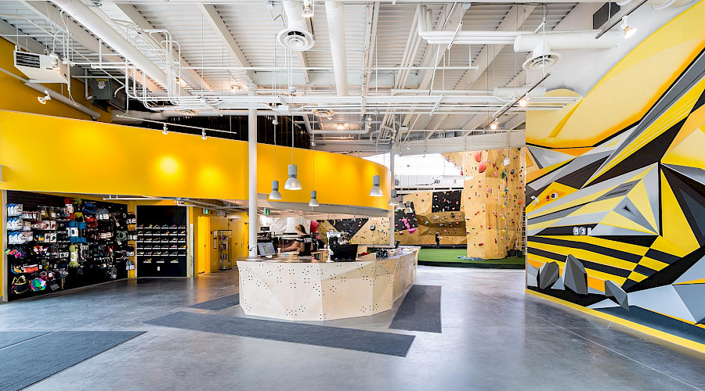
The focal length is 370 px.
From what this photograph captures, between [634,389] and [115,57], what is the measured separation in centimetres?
1113

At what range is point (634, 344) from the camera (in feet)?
16.1

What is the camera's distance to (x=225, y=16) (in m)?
6.89

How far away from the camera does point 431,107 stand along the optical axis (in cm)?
776

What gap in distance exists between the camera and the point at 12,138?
7.48 meters

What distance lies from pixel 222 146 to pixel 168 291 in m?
3.89

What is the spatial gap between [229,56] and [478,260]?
11.8 metres

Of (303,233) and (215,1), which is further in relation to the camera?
(303,233)

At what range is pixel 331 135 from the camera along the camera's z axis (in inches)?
642

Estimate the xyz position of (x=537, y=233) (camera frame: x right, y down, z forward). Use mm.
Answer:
(4219, 865, 8312)

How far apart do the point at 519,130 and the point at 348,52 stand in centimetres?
740

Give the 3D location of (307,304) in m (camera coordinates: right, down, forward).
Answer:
(-0.76, 1.85, 6.18)

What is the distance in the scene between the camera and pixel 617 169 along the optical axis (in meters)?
6.17

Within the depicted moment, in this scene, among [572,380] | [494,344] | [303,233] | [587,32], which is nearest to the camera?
[572,380]

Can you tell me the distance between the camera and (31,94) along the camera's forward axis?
858 cm

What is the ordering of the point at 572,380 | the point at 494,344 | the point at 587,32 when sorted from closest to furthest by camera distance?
1. the point at 572,380
2. the point at 494,344
3. the point at 587,32

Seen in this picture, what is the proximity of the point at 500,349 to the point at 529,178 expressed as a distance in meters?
5.31

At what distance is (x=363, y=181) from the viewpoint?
12.5m

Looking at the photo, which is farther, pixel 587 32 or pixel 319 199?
pixel 319 199

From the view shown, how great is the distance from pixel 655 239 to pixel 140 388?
6864mm

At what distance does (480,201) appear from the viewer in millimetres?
15609

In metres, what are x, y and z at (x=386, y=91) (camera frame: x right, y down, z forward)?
(1.00, -3.03, 10.66)

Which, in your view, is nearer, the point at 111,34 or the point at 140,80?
the point at 111,34
